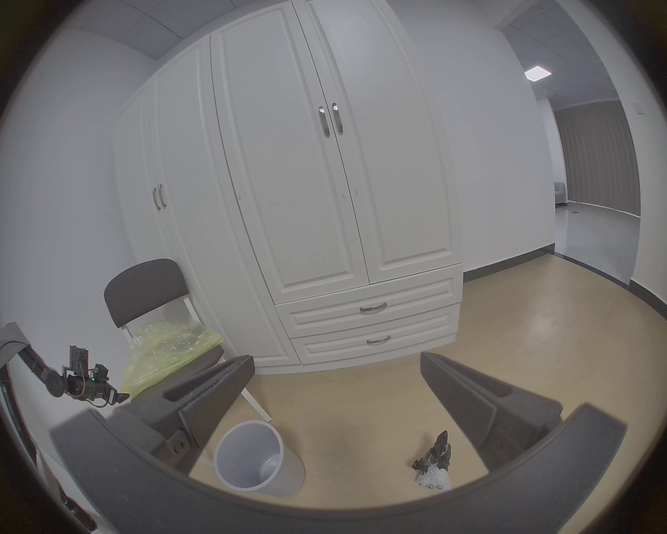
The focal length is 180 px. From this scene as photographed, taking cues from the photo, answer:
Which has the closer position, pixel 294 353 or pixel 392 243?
pixel 392 243

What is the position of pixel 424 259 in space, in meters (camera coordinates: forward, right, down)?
(0.641, 0.348, -0.032)

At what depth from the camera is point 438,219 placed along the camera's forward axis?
23.27 inches

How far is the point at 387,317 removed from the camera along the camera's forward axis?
723 mm

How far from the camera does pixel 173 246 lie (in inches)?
25.74

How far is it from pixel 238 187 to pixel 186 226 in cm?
30.8

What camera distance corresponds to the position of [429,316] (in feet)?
2.370

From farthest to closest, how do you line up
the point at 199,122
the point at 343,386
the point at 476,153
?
the point at 476,153 > the point at 343,386 > the point at 199,122

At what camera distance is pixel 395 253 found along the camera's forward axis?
2.101 feet

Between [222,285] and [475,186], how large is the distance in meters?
1.648

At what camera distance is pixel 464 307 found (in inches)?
39.31

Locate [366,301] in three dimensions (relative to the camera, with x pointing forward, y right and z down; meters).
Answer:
(0.701, 0.131, 0.133)

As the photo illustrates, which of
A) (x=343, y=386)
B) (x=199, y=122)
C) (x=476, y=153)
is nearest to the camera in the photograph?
(x=199, y=122)

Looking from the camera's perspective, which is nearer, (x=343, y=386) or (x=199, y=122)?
(x=199, y=122)

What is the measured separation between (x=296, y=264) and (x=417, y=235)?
0.459 meters

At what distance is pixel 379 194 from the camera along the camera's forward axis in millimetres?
575

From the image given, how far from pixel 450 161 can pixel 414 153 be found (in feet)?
0.471

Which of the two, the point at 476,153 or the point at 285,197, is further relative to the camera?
the point at 476,153

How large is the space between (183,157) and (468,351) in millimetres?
1544

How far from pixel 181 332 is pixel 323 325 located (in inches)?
22.14

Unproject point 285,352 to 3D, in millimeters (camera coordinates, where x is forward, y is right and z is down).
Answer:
(820, -237, 414)

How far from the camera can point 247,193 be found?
0.580 meters

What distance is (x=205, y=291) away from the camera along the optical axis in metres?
0.723
